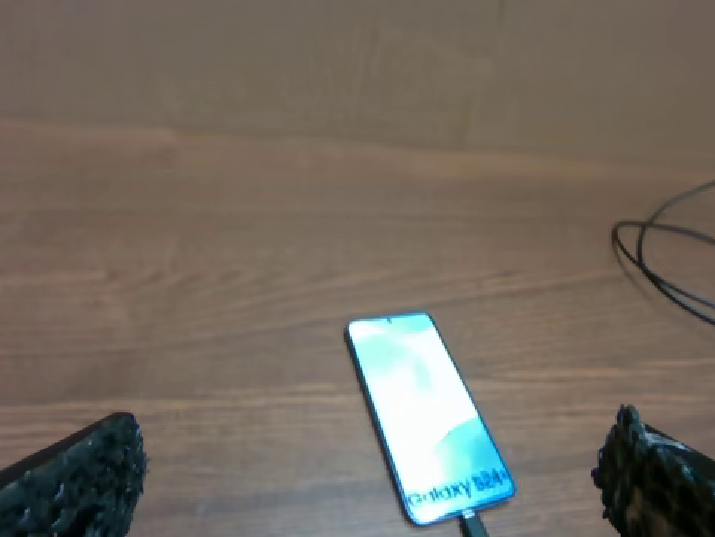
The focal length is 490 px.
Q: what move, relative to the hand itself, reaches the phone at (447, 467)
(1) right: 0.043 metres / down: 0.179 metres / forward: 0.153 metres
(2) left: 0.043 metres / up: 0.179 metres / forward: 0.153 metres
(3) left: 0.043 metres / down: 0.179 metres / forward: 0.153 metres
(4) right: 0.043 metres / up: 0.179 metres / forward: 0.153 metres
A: (1) right: 0.043 metres / down: 0.179 metres / forward: 0.153 metres
